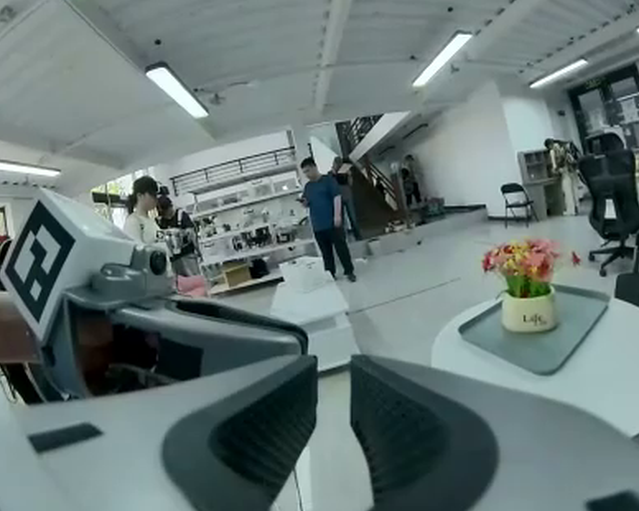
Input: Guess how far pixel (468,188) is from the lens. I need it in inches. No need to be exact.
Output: around 184in
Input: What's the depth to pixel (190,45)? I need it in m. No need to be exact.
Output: around 1.81m
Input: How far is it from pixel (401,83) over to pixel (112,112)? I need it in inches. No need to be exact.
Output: around 171in
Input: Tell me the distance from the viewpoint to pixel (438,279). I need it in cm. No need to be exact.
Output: around 260cm
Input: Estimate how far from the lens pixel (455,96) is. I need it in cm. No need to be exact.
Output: around 401cm
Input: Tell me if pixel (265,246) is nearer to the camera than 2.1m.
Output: no
